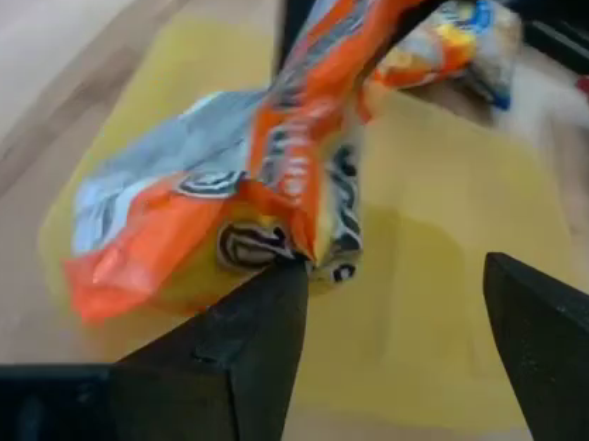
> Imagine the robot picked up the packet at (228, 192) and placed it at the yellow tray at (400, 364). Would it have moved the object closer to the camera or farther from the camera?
farther
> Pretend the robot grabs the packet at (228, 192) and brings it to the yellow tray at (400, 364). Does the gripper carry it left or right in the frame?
right
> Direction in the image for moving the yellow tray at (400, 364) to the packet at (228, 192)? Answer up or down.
up
